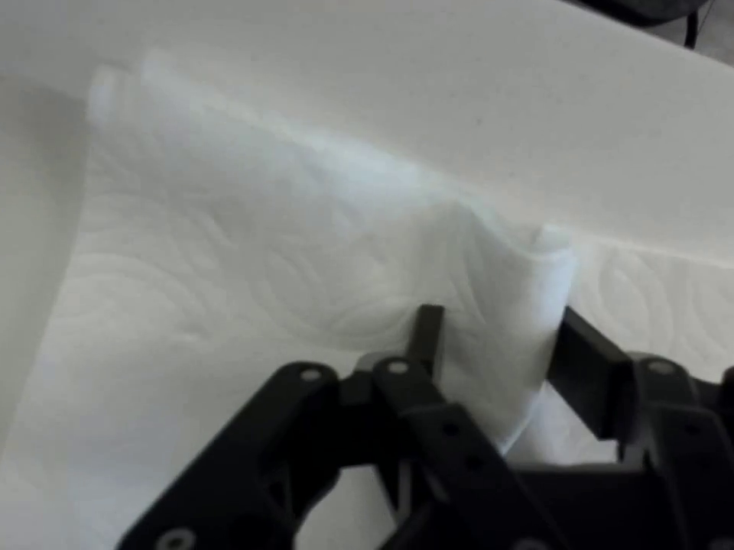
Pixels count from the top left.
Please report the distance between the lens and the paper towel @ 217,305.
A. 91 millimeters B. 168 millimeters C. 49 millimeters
B. 168 millimeters
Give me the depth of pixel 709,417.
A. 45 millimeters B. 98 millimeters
B. 98 millimeters
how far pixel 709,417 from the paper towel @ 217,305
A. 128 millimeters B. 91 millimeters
A. 128 millimeters
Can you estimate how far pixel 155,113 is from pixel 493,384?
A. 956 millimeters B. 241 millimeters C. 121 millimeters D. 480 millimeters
C. 121 millimeters
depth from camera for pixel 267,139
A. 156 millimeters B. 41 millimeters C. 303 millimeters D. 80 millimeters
A. 156 millimeters
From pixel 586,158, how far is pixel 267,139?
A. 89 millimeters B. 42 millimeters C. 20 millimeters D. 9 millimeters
A. 89 millimeters
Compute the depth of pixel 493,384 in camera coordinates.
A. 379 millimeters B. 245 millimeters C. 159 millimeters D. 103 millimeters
C. 159 millimeters
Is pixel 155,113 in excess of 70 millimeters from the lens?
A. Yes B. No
A. Yes
